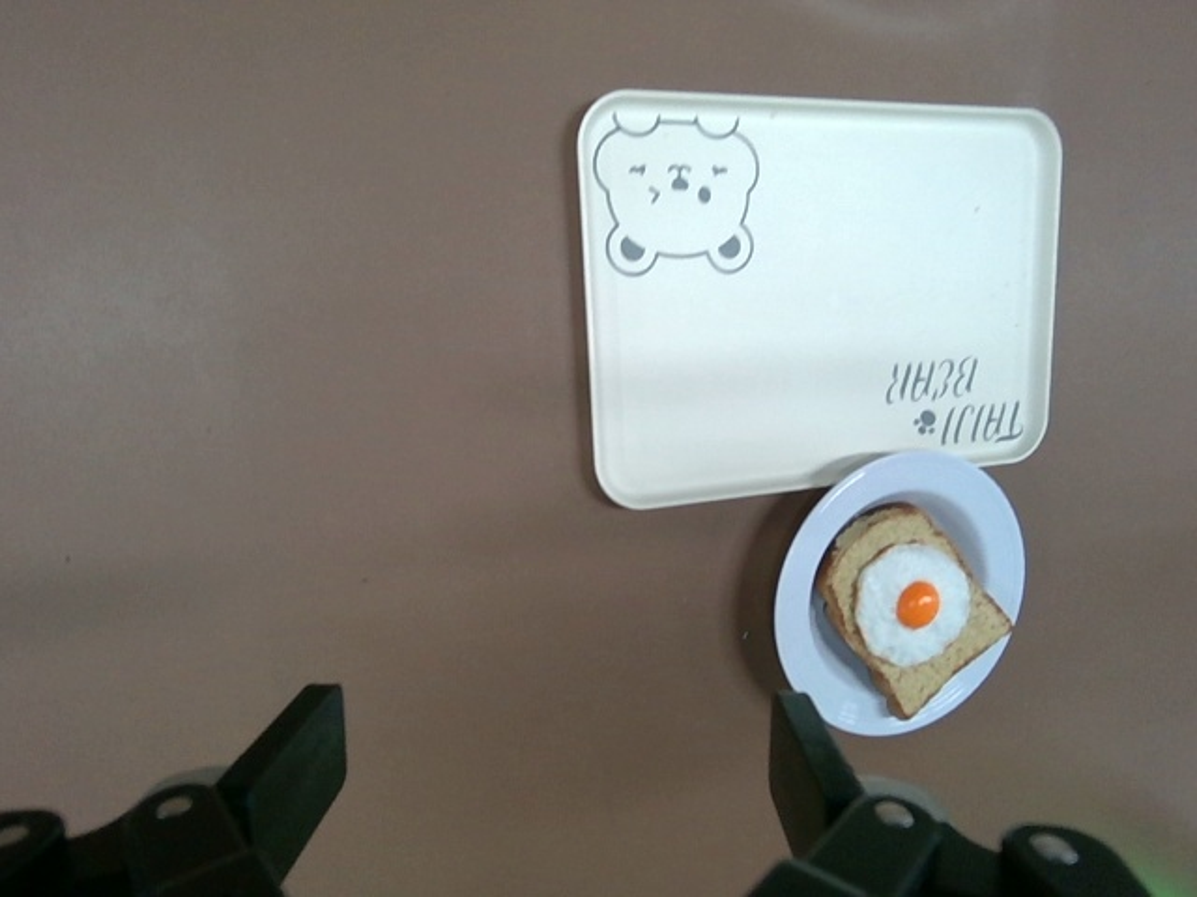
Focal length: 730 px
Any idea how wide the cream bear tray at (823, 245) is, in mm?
268 millimeters

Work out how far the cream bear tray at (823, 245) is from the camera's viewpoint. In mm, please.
512 millimeters

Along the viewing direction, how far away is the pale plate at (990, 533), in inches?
22.0 inches

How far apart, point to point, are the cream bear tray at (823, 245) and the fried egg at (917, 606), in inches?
10.6 inches

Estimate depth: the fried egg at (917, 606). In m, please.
0.523 meters

